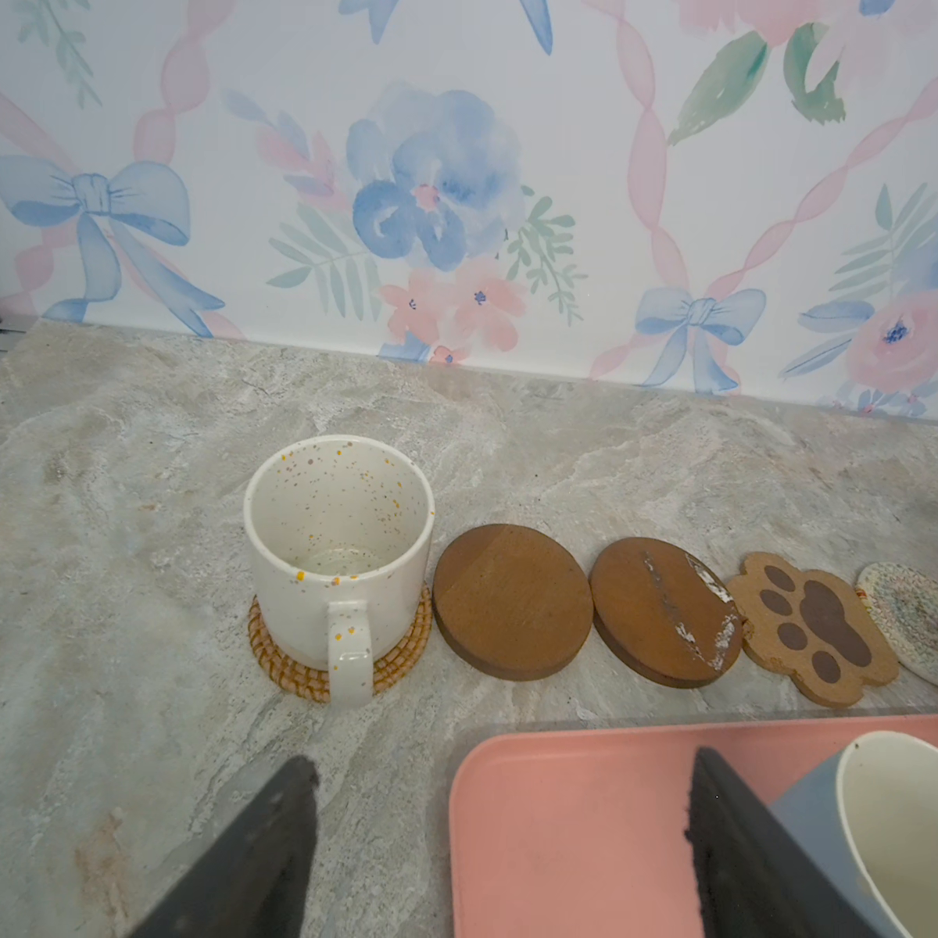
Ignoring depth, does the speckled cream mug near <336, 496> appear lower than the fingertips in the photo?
no

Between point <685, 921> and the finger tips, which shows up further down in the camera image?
point <685, 921>

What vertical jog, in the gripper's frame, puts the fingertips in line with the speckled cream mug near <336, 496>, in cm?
down by 5.9

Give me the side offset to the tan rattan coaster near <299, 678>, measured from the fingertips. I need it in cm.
left by 10.7

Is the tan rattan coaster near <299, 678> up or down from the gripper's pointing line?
down

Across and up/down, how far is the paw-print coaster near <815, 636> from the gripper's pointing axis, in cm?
right by 23.1 / down by 17.9

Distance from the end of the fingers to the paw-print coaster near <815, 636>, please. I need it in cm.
37.1

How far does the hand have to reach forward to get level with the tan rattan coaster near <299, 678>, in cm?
14.8

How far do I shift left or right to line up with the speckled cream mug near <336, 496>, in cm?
left by 9.2

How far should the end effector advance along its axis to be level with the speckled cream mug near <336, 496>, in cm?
20.5

